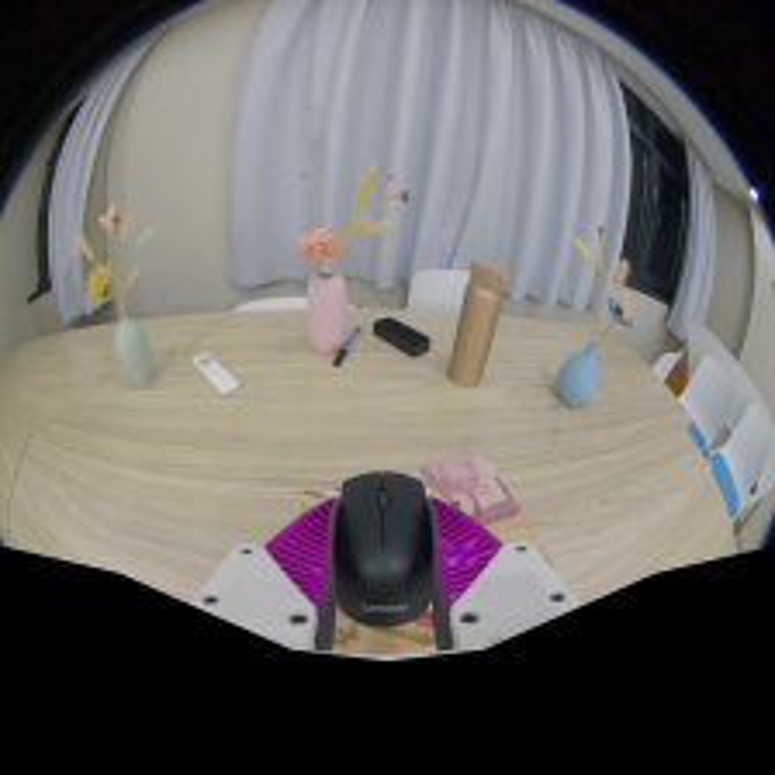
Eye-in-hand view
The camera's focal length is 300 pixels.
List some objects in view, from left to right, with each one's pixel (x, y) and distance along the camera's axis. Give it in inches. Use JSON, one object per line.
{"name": "white remote control", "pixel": [205, 365], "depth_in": 19.1}
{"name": "pink flower", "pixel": [320, 243], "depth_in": 16.0}
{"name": "pink vase", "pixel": [326, 295], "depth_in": 19.2}
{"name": "black case", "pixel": [396, 333], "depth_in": 23.6}
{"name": "white chair", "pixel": [430, 288], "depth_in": 41.7}
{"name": "pink booklet", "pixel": [475, 486], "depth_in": 13.9}
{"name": "brown bottle", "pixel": [482, 299], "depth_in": 16.7}
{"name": "blue vase", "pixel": [579, 378], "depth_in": 18.1}

